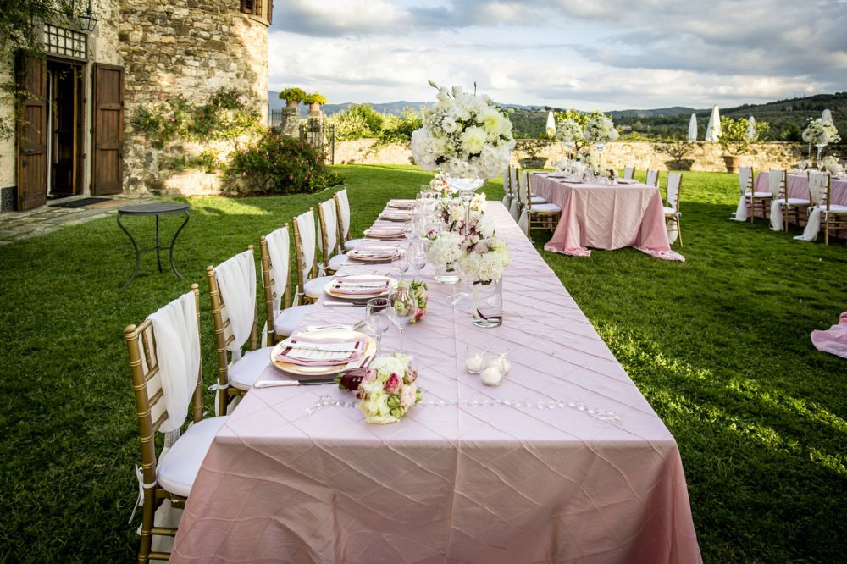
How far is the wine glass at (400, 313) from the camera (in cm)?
198.0
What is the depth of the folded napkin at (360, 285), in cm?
267.0
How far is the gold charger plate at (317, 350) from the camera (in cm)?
173.1
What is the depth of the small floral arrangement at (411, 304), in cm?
212.4
